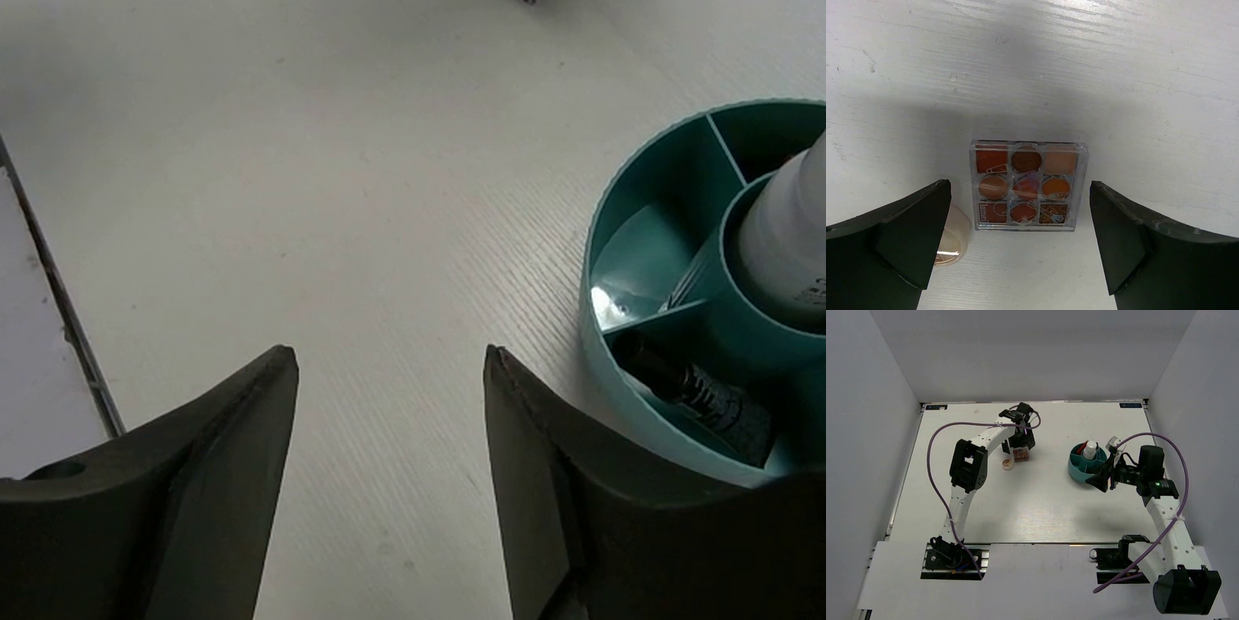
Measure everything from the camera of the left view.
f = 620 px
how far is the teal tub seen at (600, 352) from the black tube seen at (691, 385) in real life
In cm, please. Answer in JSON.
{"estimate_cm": 3.5}
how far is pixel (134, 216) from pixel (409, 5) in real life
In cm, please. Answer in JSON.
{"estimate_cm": 23.2}
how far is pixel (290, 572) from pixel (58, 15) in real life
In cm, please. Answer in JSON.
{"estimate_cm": 45.3}
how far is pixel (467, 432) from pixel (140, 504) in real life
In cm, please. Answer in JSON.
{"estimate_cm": 26.7}
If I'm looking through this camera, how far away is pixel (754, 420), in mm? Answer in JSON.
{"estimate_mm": 247}
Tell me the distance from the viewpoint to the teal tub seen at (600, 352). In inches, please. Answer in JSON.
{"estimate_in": 9.5}
